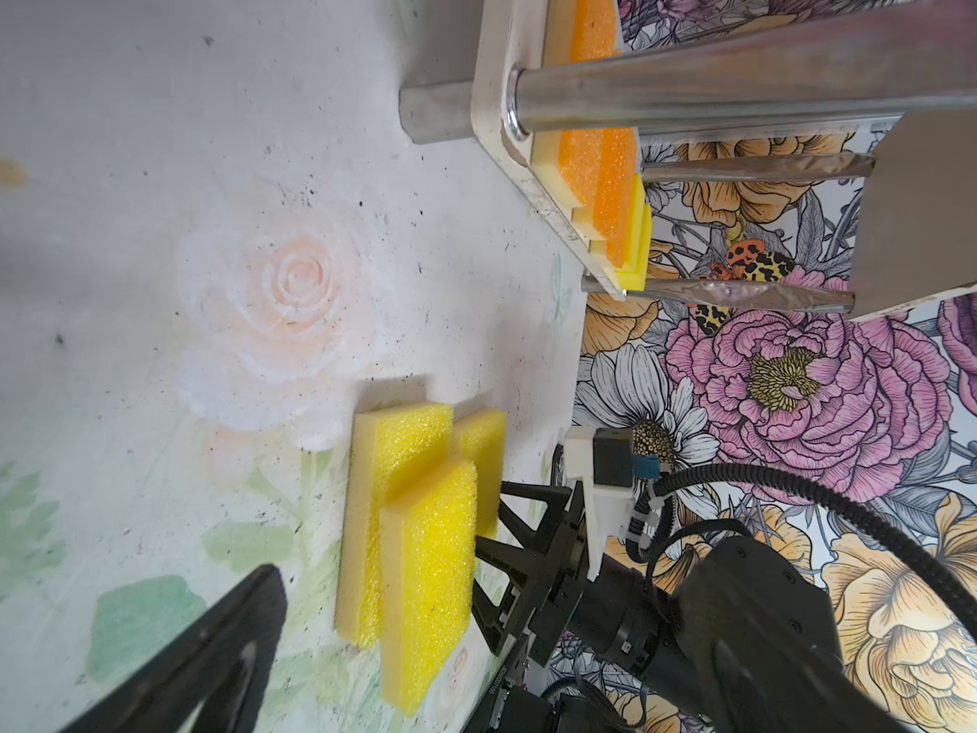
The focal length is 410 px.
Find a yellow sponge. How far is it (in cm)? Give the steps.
Location: (426, 518)
Edge pixels: (425, 694), (428, 473)
Size in pixels = √((428 − 425)² + (694 − 473)²) = 221 px
Actual size ≈ 11.9 cm
Depth = focal length × actual size ÷ size in pixels = 410 × 11.9 ÷ 221 = 22.1 cm
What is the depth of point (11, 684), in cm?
11.0
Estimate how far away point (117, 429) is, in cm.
12.5
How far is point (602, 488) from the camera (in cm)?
27.1
